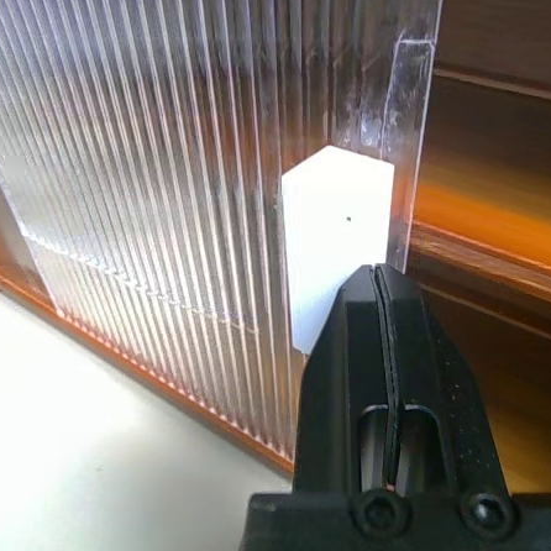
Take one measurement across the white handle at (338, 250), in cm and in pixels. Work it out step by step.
Actual size ≈ 2.2 cm
Opposite edges: (286, 250), (386, 250)
Size in pixels = 386 - 286 = 100 px
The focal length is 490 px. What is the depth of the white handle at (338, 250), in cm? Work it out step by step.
Distance = focal length × actual size / size in pixels = 490 × 2.2 / 100 = 10.8 cm
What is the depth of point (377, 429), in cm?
7.1
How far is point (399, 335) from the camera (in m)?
0.08
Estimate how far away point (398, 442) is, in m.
0.07
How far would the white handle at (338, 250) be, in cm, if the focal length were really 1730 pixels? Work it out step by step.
Distance = focal length × actual size / size in pixels = 1730 × 2.2 / 100 = 38.1 cm
